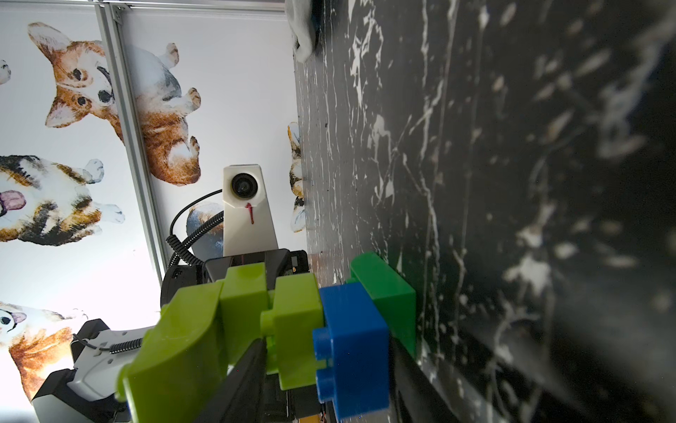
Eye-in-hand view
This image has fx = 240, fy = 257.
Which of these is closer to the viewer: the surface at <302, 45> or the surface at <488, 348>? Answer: the surface at <488, 348>
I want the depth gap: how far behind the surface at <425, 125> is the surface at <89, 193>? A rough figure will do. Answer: 54 cm
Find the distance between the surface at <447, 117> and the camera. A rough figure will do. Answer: 7 cm
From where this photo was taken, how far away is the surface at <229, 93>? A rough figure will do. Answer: 62 cm
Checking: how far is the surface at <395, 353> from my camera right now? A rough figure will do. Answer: 8 cm
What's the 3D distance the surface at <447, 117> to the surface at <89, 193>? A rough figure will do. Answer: 85 cm
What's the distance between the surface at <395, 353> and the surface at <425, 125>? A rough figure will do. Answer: 7 cm
